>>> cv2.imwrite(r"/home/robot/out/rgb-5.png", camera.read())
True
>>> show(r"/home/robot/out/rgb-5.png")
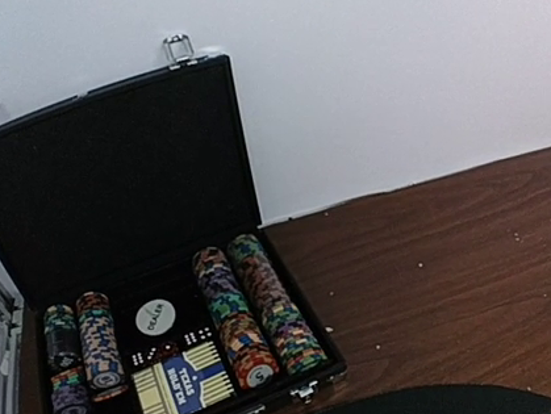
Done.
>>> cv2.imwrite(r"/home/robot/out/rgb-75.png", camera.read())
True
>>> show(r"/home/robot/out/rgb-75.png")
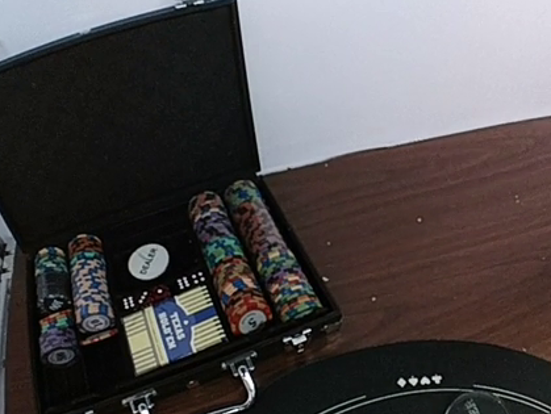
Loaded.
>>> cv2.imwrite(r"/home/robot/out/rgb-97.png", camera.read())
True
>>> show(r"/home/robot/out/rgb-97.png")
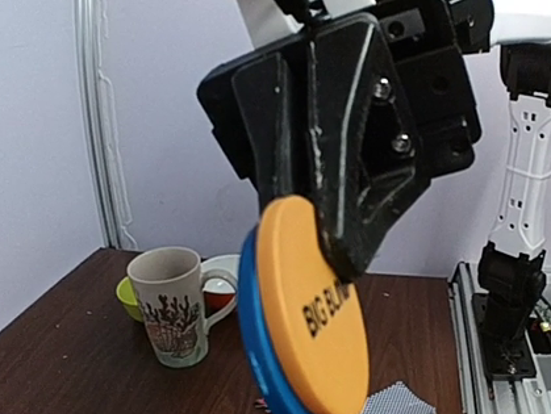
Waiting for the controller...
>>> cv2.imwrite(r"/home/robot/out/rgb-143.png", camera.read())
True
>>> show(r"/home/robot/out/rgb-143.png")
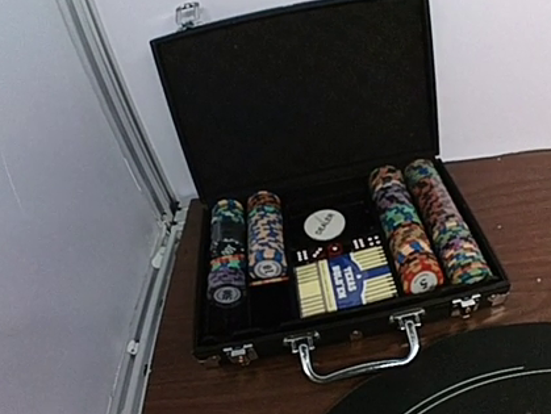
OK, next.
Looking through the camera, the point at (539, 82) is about 474 mm away.
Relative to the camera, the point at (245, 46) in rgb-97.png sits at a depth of 742 mm.
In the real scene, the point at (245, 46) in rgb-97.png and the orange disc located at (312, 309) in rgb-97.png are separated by 730 mm, point to point.
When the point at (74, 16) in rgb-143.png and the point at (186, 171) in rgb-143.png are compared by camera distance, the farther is the point at (186, 171) in rgb-143.png.
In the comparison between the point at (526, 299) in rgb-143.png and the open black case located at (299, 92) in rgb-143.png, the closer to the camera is the point at (526, 299) in rgb-143.png.
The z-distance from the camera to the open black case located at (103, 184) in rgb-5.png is 435 mm.
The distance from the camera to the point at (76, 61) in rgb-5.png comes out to 395 mm.
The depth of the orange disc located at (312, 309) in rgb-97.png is 78 mm.
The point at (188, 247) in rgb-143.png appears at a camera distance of 541 mm.
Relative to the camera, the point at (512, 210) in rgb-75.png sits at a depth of 489 mm.
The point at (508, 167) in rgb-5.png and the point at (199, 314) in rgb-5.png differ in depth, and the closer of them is the point at (199, 314) in rgb-5.png.
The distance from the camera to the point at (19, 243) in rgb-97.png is 688 mm.
